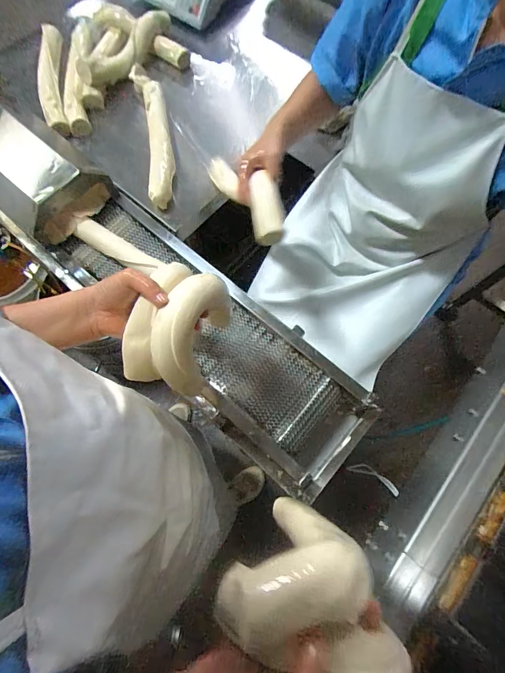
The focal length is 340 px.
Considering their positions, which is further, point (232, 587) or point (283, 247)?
point (283, 247)

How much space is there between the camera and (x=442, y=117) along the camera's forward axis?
509 mm

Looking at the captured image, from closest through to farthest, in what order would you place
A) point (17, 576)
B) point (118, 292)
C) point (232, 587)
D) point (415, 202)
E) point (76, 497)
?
point (17, 576), point (76, 497), point (232, 587), point (118, 292), point (415, 202)

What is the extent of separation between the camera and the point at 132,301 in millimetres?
403

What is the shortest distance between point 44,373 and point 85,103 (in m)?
0.87

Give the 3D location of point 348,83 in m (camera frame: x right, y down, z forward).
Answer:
(0.177, -0.468, 0.629)

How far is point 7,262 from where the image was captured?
86.4 centimetres

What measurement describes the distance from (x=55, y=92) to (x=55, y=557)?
1038mm

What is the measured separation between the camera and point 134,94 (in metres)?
0.87

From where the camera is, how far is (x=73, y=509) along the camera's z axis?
9.02 inches

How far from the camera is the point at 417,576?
0.49m

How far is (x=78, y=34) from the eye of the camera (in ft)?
3.12

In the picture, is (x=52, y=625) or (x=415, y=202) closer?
(x=52, y=625)

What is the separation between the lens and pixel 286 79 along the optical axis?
3.570ft

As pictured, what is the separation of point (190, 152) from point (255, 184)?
12.86 inches

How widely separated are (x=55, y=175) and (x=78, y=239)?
0.13 meters

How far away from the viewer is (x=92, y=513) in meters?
0.24

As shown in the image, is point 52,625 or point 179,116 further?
point 179,116

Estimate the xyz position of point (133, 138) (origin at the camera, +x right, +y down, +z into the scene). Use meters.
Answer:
(-0.300, -0.500, 0.861)

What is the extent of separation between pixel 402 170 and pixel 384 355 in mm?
389

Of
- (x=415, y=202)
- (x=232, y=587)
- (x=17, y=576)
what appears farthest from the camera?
(x=415, y=202)

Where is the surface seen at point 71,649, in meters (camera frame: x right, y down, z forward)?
(-0.106, 0.183, 0.199)

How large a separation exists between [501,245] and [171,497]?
793 millimetres
